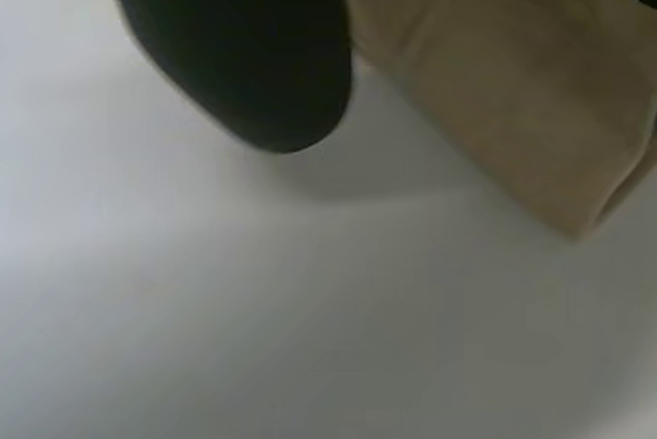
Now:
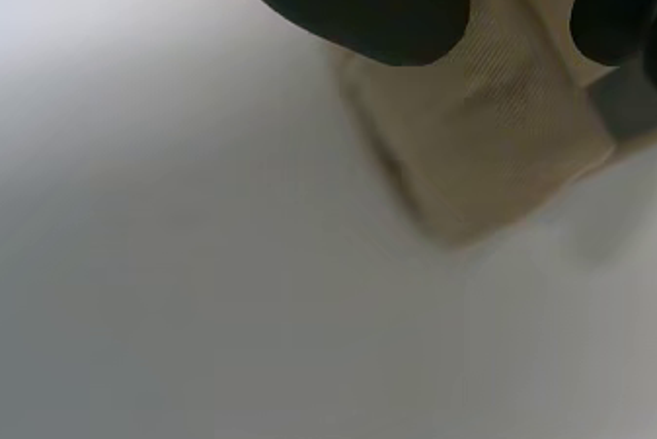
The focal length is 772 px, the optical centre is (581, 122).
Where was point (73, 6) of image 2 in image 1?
out of view
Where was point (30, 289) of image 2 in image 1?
out of view
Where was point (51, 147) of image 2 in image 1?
out of view
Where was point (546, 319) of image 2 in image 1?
out of view
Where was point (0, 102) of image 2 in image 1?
out of view
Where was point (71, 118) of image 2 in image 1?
out of view
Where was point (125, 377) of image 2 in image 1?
out of view
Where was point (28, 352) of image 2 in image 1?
out of view
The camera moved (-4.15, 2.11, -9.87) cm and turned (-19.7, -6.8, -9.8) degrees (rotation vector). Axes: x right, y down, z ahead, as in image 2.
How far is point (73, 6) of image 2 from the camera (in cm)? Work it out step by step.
Same point in image 1: out of view, so can't triangulate
Estimated depth ≈ 16.3 cm
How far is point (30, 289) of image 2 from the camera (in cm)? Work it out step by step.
Same point in image 1: out of view, so can't triangulate
Estimated depth ≈ 15.0 cm
